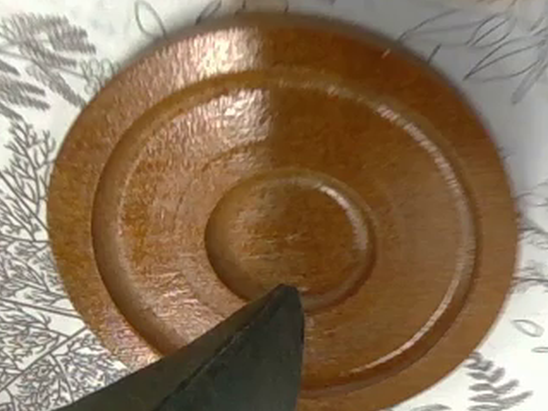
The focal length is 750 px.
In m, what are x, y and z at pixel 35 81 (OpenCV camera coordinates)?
(-0.052, -0.028, 0.182)

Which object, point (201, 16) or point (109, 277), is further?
point (109, 277)

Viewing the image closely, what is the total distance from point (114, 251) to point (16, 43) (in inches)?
2.02

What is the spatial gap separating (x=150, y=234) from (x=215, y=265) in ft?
0.06

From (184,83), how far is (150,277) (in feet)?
0.17

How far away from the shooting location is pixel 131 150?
7.02 inches

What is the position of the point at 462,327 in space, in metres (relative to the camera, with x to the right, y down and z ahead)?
(0.049, 0.032, 0.190)

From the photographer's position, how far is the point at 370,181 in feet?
0.57

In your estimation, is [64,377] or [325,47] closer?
[325,47]

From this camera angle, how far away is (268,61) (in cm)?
16.5

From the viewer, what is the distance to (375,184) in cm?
17.4

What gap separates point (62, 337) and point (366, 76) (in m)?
0.11

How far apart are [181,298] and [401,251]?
0.06m

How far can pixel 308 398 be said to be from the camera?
0.20 metres

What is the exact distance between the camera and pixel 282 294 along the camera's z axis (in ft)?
0.46

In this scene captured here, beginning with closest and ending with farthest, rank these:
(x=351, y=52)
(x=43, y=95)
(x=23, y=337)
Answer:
1. (x=351, y=52)
2. (x=43, y=95)
3. (x=23, y=337)

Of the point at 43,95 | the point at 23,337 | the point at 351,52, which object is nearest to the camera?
the point at 351,52

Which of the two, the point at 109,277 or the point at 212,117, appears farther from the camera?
the point at 109,277

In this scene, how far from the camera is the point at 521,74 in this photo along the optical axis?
0.16 metres

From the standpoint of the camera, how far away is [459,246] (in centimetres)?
17.9

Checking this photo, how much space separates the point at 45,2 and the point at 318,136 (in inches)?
2.52

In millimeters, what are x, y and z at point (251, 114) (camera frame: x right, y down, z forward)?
(-4, -20, 171)

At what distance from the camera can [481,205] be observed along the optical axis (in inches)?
6.84
